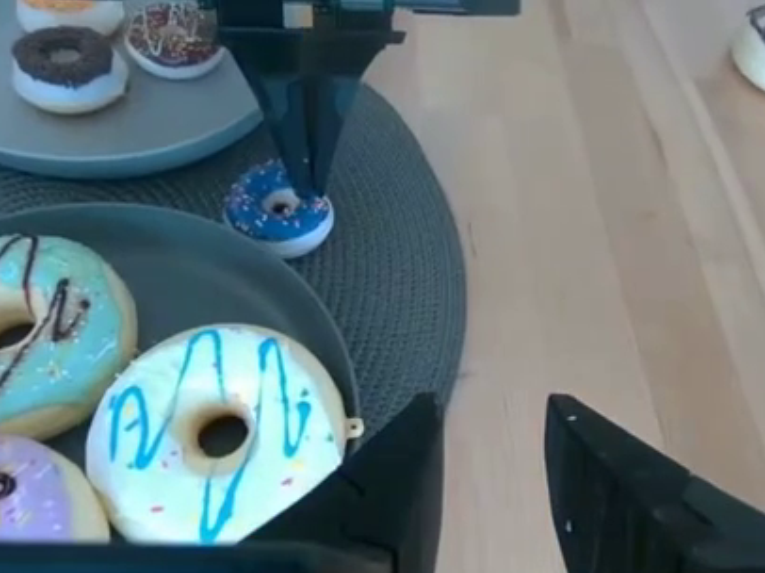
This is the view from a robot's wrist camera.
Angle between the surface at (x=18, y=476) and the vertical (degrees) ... 71
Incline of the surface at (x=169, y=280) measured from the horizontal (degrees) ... 8
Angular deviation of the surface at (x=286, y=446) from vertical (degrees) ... 86
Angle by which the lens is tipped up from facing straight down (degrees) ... 36
